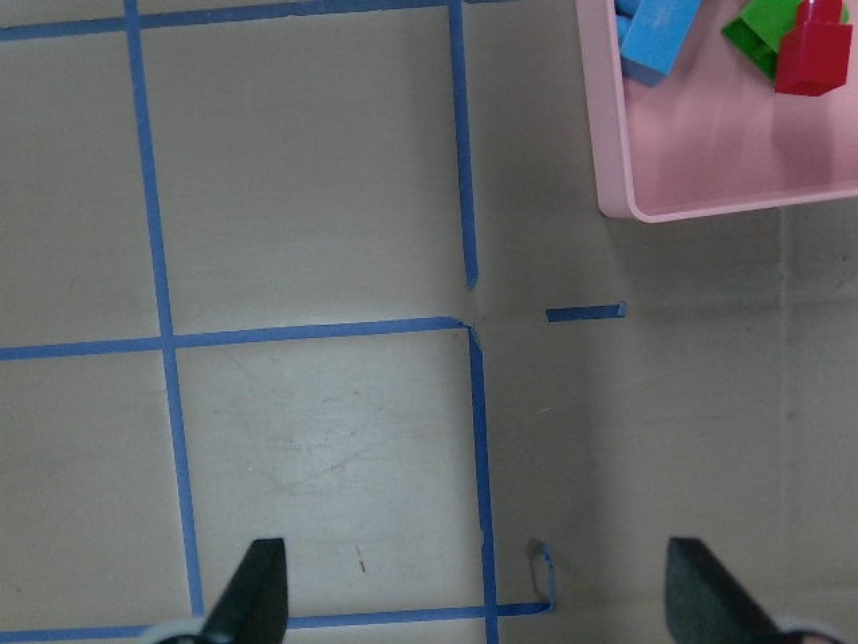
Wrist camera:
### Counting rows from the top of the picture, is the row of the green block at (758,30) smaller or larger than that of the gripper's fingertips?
smaller

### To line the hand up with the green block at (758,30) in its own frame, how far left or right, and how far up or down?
right by 8.1 inches and up by 8.9 inches

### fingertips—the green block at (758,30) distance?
16.6 inches

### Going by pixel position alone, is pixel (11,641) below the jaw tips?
yes

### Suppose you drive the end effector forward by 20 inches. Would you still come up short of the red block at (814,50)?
no

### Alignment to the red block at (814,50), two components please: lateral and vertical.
right by 9.0 inches and up by 8.1 inches

